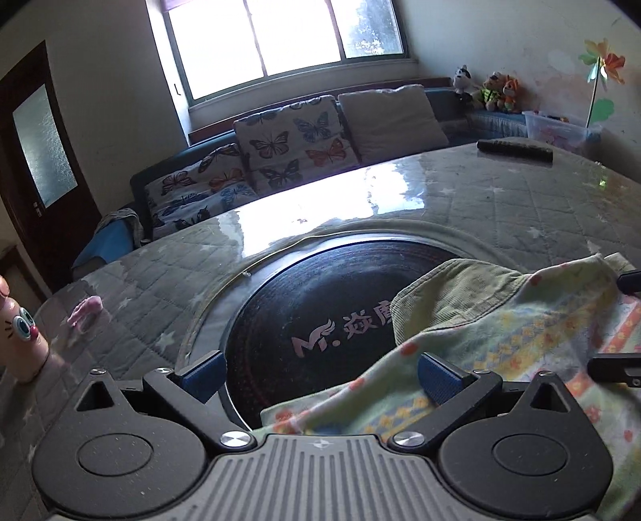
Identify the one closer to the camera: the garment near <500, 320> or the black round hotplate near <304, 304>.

The garment

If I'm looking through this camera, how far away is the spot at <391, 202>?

0.373 m

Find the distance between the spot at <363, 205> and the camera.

0.381 m

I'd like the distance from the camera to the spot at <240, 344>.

0.235 m

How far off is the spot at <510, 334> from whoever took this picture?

0.152 m

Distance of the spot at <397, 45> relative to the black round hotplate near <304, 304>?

3.030 m

